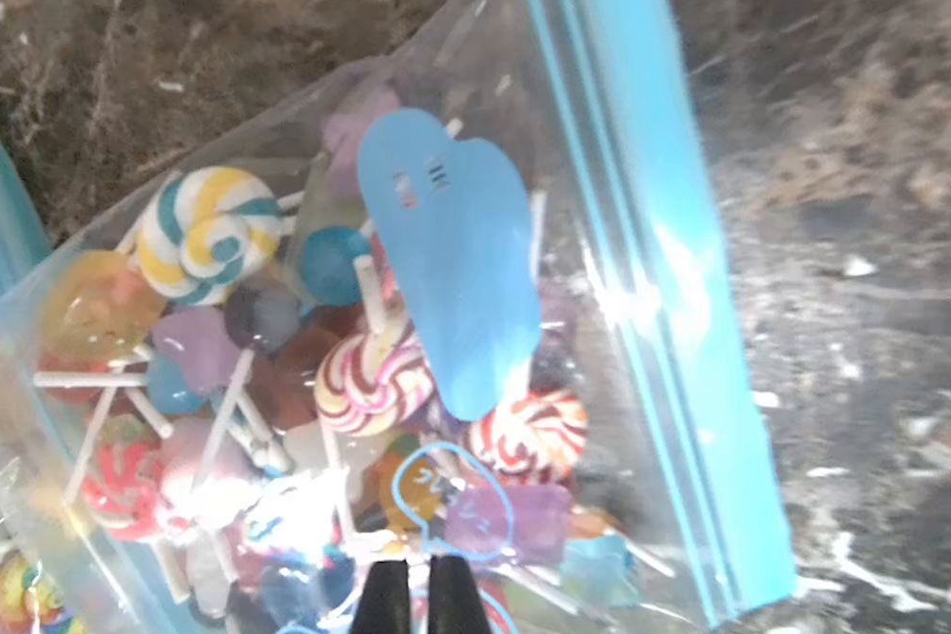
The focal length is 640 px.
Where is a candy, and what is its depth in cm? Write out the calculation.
Location: (208, 231)
Edges: (149, 286), (264, 182)
Size in the image = √((264 − 149)² + (286 − 182)²) = 155 px
Physical size ≈ 2.8 cm
Depth = focal length × physical size / size in the image = 640 × 2.8 / 155 = 11.6 cm
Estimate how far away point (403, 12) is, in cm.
12.1
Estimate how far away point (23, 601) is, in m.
0.151
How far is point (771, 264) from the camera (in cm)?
13.1
